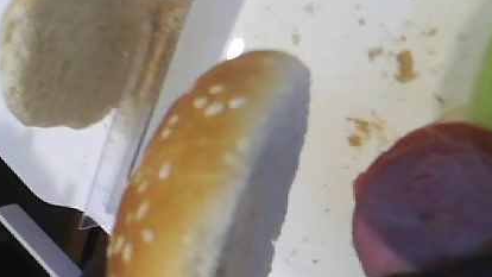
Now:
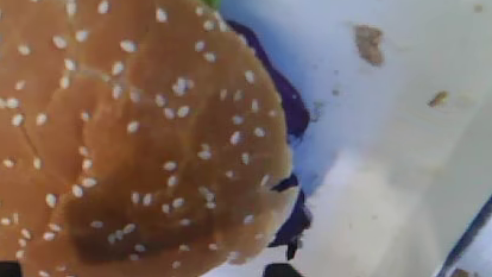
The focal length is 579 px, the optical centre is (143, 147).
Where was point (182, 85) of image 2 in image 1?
out of view
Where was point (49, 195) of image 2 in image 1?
out of view
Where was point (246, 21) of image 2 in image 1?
out of view
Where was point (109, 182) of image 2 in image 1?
out of view
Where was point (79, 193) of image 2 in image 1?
out of view
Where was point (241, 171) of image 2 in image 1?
out of view
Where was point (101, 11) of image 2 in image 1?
out of view
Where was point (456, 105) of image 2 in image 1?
out of view
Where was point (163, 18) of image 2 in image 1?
out of view
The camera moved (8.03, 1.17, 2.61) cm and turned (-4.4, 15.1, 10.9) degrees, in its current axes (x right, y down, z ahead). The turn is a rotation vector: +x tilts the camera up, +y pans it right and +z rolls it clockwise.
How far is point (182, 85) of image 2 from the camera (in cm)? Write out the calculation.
In image 1: out of view, so can't triangulate
Depth by eye ≈ 12.7 cm
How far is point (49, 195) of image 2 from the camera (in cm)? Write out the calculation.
In image 1: out of view, so can't triangulate
Depth by eye ≈ 13.4 cm
